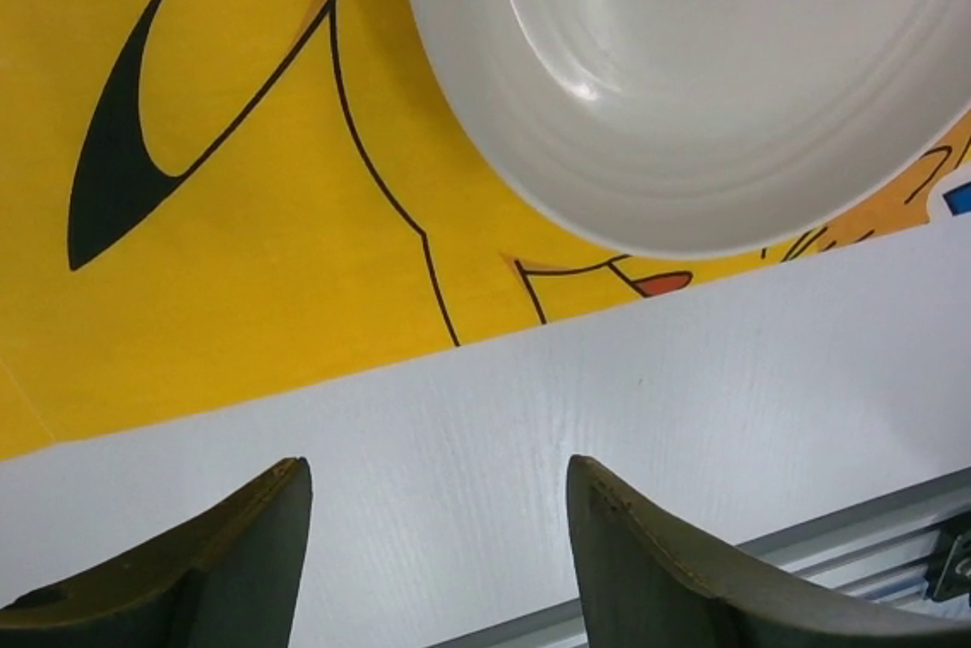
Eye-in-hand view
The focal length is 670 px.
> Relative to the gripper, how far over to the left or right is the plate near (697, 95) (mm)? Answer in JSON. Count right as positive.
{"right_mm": 81}
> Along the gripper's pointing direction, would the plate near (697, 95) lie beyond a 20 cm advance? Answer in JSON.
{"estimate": false}
